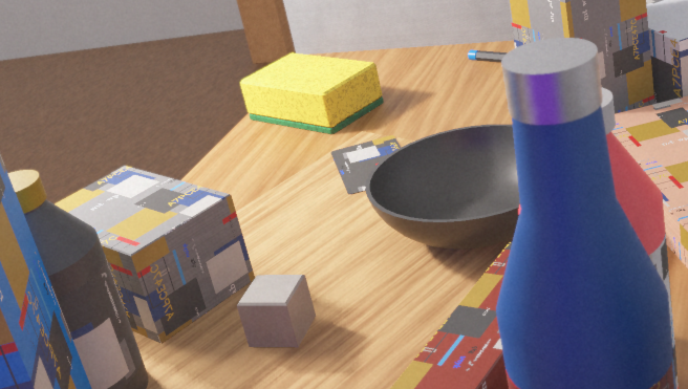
1. What's the spatial distance between the spot at pixel (407, 285) and the box @ (165, 246)? Roughly is fine.
Roughly 0.15 m.
2. Quick check: how far is the spot at pixel (112, 288) from the cube @ (276, 310)? Roughly is fine.
Roughly 0.09 m.
3. What's the z-distance of the spot at pixel (405, 381) from the camera? Roughly is fine.
Roughly 0.51 m.
4. What's the distance to the bottle @ (578, 273) from the camera position? Roughly is fine.
Roughly 0.35 m.
5. The cube @ (276, 310) vs the spot at pixel (307, 28), which is nearer the lens?
The cube @ (276, 310).
6. Work out how far the spot at pixel (407, 285) is from the camera's viewpoint. Roughly is fine.
Roughly 0.67 m.
7. Would the spot at pixel (5, 196) be farther from the viewpoint than the spot at pixel (160, 195)?
Nope.
8. Find the distance between the bowl @ (450, 188) and the camera. Roughly is fine.
Roughly 0.76 m.
